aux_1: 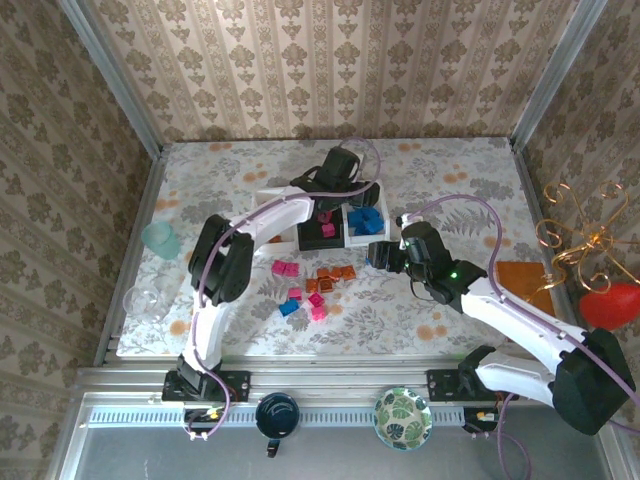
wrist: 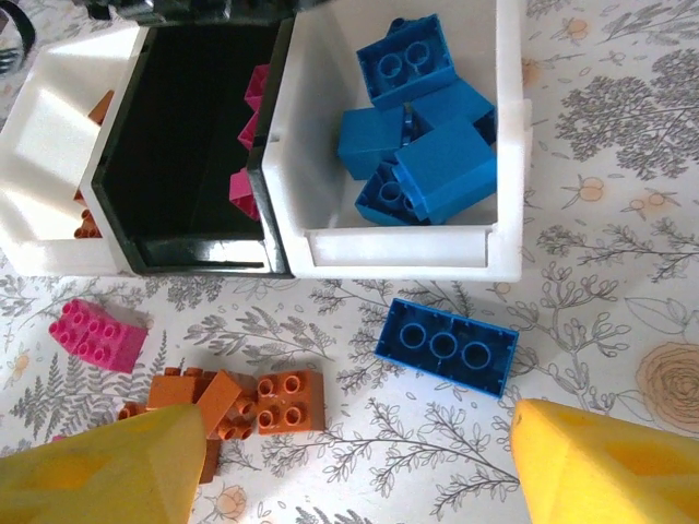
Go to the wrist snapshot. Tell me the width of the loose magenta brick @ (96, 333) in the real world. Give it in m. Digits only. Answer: 0.034
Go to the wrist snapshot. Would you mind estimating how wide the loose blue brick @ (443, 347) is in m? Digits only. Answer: 0.031
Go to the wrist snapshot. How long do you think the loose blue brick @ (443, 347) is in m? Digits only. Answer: 0.063
